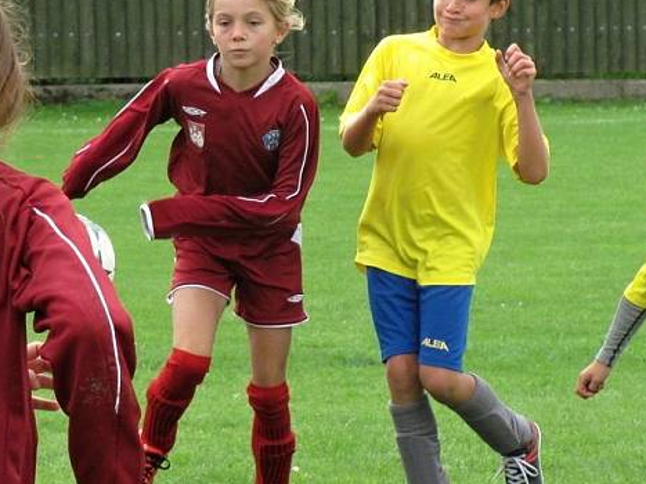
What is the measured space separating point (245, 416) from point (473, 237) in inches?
155

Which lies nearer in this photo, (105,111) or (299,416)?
(299,416)

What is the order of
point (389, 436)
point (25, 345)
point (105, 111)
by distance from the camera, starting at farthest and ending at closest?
point (105, 111) → point (389, 436) → point (25, 345)

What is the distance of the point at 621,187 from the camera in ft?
97.5

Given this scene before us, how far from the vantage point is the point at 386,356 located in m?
11.8

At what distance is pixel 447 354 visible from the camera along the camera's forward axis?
1154cm

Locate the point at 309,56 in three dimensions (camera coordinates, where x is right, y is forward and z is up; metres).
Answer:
(-0.15, 41.12, 2.04)

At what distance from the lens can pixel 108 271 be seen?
6148 mm

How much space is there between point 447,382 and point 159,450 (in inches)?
41.4

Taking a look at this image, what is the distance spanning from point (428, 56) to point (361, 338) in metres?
7.35

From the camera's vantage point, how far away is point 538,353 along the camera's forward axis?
18.1 m

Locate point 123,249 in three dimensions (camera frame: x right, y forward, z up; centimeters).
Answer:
(-131, 2459, -5)

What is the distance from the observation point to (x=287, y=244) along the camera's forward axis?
12.0 m

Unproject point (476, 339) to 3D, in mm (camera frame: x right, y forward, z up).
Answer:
(769, 18800, -489)

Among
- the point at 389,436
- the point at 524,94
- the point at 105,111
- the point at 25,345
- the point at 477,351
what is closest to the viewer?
the point at 25,345

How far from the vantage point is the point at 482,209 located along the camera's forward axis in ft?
39.0

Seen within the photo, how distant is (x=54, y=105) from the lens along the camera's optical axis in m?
41.5

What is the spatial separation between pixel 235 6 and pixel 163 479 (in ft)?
8.10

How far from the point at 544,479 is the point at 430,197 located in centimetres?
211

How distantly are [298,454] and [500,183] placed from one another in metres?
16.5

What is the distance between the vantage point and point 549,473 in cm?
1362

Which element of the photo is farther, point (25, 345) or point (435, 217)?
point (435, 217)

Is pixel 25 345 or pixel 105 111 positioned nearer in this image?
pixel 25 345
